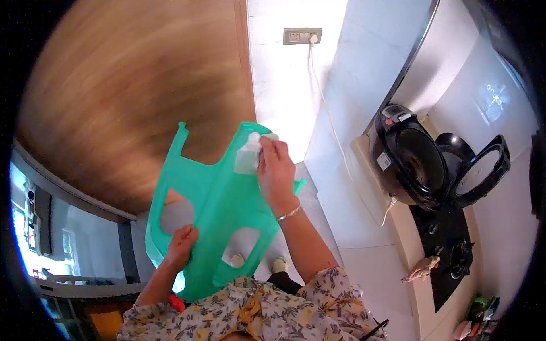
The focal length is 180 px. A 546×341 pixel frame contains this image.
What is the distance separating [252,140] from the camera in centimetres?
30.8

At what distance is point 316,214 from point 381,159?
94.5 centimetres

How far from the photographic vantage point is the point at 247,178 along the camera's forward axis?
0.35m

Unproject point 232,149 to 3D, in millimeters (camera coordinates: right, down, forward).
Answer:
(-95, -54, 355)

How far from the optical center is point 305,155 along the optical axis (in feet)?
4.65

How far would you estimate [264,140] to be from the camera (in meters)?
0.33

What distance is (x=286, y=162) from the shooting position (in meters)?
0.31

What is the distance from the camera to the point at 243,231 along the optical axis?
109.5 centimetres

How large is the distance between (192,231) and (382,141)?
0.55m

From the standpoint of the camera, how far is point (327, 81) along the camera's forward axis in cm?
70.7

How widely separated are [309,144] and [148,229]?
1123 mm

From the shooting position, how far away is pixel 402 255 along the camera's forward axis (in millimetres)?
448

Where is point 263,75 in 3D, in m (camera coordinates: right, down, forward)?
(-0.058, -0.407, 0.626)

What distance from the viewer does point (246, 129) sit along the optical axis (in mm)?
342

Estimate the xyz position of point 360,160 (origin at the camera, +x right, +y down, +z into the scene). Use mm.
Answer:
(324, -56, 626)
